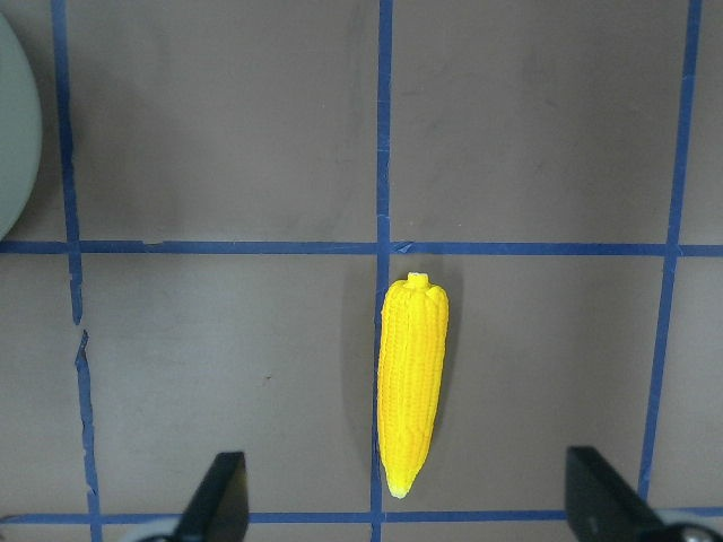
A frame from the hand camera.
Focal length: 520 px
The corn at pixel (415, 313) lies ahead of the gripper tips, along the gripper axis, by 0.223 metres.
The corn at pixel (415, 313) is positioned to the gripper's right.
